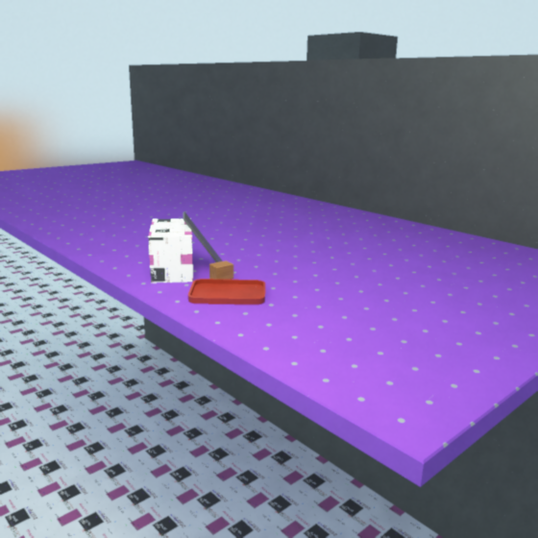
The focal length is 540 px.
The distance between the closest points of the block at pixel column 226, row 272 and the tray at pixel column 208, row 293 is 0.9 cm.
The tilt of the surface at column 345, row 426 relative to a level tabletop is 90 degrees.
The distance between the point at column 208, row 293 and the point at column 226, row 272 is 7.6 cm.
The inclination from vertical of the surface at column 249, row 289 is 90 degrees.
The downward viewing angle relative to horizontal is 19 degrees.
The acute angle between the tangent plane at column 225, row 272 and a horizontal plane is 90 degrees.
